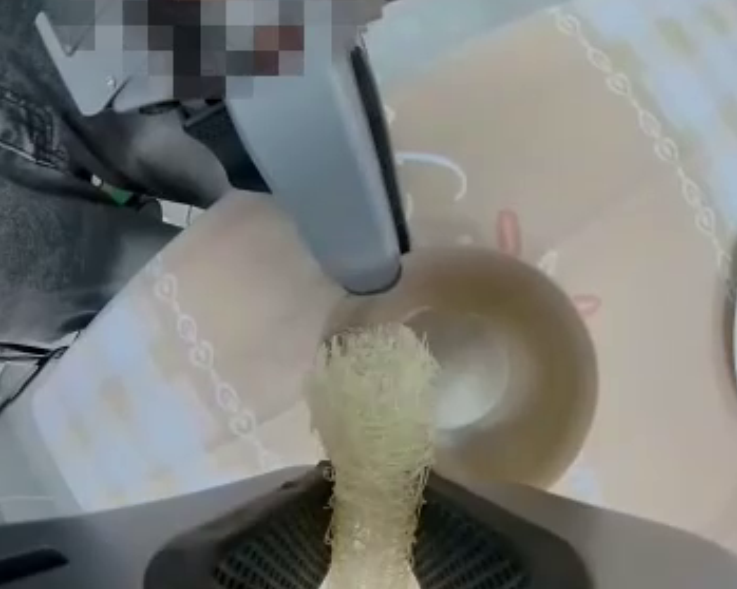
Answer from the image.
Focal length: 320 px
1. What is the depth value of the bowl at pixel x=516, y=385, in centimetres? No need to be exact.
15 cm
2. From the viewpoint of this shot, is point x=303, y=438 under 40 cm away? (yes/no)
yes
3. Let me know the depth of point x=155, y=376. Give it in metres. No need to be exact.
0.19 m
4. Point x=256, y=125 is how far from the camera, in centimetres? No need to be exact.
8 cm
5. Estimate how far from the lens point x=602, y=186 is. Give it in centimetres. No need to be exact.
15 cm
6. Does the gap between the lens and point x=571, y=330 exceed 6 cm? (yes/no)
yes
